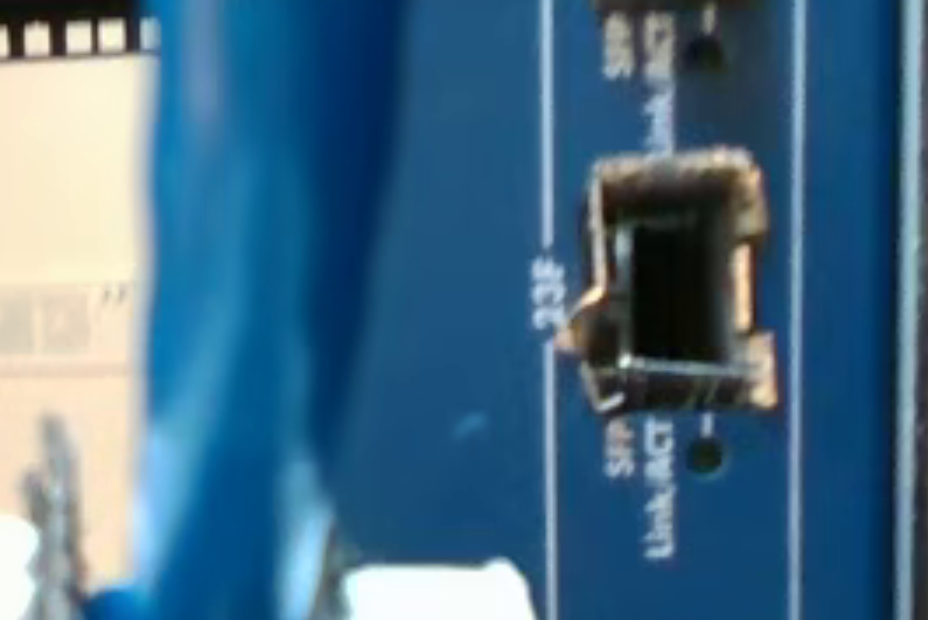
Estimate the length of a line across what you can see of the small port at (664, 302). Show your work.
Actual size ≈ 1.7 cm
Edge pixels: (658, 154), (670, 413)
Apparent size = √((670 − 658)² + (413 − 154)²) = 259 px
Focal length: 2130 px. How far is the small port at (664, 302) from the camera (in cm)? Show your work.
Distance = focal length × actual size / apparent size = 2130 × 1.7 / 259 = 14.0 cm
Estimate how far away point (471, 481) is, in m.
0.150
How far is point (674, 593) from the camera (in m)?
0.148
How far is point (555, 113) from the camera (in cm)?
14.4
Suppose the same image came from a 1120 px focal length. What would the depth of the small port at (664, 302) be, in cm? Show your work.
Distance = focal length × actual size / apparent size = 1120 × 1.7 / 259 = 7.4 cm
